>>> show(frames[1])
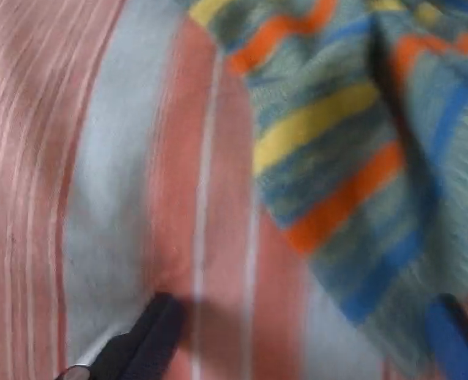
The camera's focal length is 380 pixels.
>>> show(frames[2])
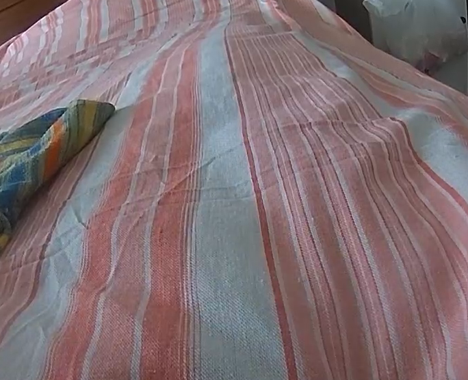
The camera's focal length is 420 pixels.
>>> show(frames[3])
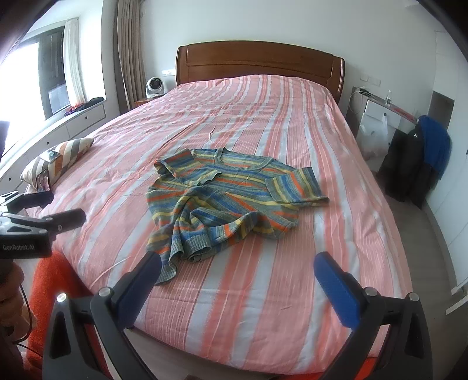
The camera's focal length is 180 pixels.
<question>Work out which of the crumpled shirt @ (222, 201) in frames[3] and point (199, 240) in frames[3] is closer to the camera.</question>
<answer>Point (199, 240) in frames[3].</answer>
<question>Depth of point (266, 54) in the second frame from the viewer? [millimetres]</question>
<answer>397 mm.</answer>
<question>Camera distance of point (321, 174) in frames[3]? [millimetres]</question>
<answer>511 mm.</answer>
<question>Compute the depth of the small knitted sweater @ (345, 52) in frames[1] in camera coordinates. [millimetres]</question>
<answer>118 mm.</answer>
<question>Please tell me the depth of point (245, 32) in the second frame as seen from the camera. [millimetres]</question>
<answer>574 mm.</answer>
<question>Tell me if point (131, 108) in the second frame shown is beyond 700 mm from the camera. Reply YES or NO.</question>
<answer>NO.</answer>
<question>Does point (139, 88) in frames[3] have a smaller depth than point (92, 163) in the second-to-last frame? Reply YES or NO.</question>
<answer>NO.</answer>
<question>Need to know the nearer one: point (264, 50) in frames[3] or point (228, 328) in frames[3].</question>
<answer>Point (228, 328) in frames[3].</answer>
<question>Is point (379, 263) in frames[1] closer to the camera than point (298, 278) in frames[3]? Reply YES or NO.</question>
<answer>YES.</answer>
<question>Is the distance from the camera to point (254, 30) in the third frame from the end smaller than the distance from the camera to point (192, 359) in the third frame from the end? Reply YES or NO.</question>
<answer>NO.</answer>
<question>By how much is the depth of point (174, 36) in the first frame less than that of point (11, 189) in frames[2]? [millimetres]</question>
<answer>92 mm.</answer>
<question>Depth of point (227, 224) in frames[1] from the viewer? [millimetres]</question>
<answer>118 mm.</answer>
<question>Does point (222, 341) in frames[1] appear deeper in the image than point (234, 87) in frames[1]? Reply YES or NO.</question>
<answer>NO.</answer>
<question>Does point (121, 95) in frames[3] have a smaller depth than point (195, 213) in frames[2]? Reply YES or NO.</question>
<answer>NO.</answer>
